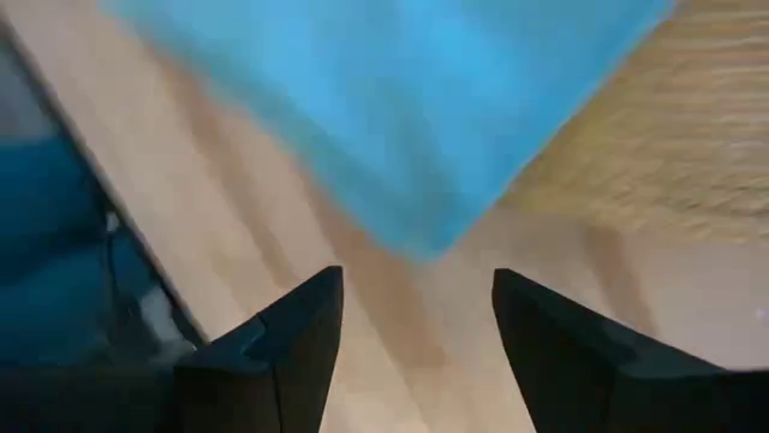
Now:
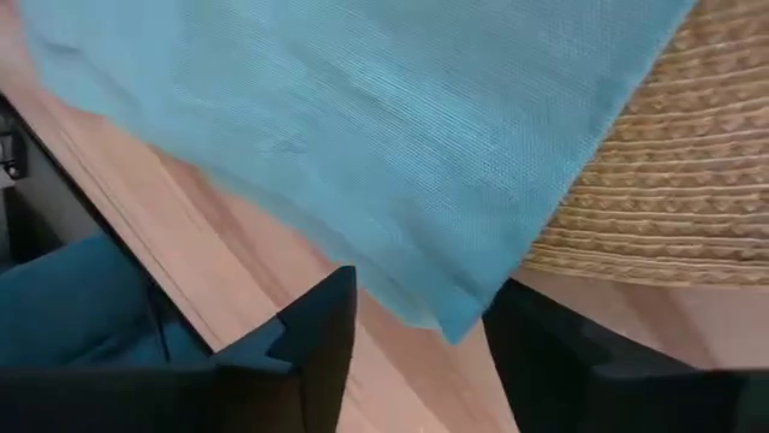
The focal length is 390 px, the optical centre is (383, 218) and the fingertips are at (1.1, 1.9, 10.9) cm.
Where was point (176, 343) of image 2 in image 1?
[123, 259]
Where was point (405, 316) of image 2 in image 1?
[389, 242]
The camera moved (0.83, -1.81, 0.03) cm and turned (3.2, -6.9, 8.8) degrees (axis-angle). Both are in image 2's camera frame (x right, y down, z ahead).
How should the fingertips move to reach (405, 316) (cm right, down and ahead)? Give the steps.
Match in image 1: (389, 242)
Lens distortion: small
Without the rotation = (389, 242) rotated by (-3.2, 6.9, -8.8) degrees = (442, 259)
Shift in y = 259 - 316 = -57 px
Pixels from centre = 259 - 218 = 41 px
Depth = (focal length * move down - pixels from centre * move ahead) / shift = (390 * (-1.81) - 41 * 0.03) / (-57) = (-705.9 - 1.23) / (-57) = -707.13 / (-57) = 12.4 cm
Right of the camera = (x - centre x) * depth / focal length = (405 - 383) * 12.4 / 390 = 0.7 cm
Down from the camera = (y - centre y) * depth / focal length = (316 - 218) * 12.4 / 390 = 3.1 cm
From the fingertips = (right, down, depth) - fingertips = (0.7, 3.1, 12.4) - (1.1, 1.9, 10.9) = (-0.4, 1.2, 1.5) cm
Would closing now pinch that exact spot? maybe
